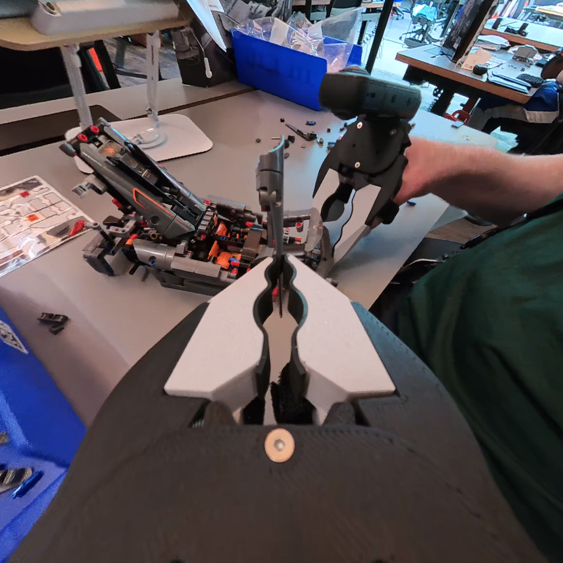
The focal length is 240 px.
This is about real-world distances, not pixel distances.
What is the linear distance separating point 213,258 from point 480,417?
0.958ft

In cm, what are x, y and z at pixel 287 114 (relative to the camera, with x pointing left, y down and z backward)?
(-1.4, -41.2, -58.3)

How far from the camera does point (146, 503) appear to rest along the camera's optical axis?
4.2 centimetres

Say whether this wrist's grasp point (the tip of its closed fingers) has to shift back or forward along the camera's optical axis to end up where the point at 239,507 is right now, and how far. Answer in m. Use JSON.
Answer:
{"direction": "back", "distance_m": 0.110}

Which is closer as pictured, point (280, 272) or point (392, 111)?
point (280, 272)

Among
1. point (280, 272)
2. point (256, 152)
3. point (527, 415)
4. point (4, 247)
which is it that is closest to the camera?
point (280, 272)

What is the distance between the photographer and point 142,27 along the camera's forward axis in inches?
13.04

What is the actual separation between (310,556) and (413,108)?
1.044 feet

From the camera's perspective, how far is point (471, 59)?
1353 mm

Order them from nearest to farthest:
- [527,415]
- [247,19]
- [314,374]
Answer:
[314,374] < [527,415] < [247,19]

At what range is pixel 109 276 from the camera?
273 mm

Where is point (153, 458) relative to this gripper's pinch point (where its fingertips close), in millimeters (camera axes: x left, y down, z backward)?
(26, 51, 104)

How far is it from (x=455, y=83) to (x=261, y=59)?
1414 millimetres

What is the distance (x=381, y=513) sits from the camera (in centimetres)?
4.1

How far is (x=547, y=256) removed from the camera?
21.2cm

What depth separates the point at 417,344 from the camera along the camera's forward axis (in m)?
0.28

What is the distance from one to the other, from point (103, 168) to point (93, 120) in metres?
0.42

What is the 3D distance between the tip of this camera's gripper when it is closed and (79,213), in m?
0.34

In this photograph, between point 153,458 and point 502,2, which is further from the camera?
point 502,2

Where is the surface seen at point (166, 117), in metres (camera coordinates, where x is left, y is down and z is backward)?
(0.245, -0.349, -0.502)

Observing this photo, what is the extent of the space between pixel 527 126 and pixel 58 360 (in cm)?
233.6

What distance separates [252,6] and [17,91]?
886 millimetres

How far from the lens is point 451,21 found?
4.37 metres

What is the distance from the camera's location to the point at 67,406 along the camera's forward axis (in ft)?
0.61

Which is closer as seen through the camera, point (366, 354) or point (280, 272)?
point (366, 354)

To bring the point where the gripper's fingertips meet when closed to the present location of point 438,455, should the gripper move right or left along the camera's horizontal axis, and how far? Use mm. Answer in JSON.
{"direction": "right", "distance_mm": 34}

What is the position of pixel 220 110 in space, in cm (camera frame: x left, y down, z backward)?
(14.3, -40.1, -55.5)
